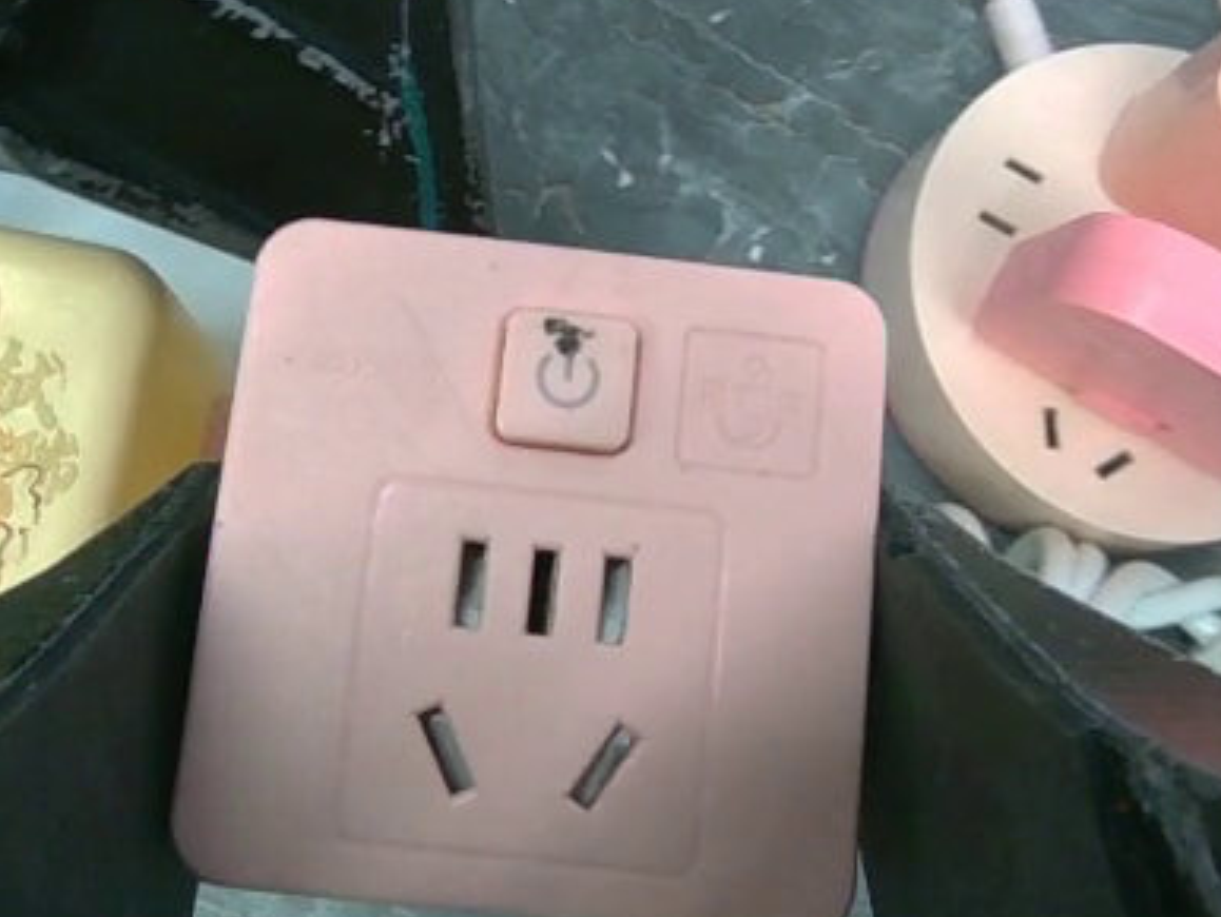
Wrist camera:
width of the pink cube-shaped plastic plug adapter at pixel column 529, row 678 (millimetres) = 57
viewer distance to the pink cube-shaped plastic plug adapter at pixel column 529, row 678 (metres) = 0.12
